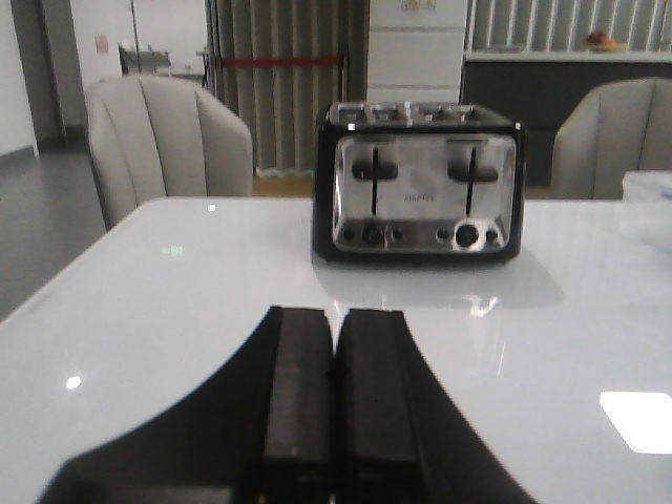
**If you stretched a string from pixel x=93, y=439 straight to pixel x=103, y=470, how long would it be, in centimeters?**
Approx. 36.3 cm

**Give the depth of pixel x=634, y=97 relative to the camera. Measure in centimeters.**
Approx. 160.6 cm

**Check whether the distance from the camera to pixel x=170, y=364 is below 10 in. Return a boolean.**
False

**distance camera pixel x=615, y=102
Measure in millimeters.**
Approx. 1613 mm

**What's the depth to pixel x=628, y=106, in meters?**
Approx. 1.609 m

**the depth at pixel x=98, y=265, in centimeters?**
Approx. 65.4 cm

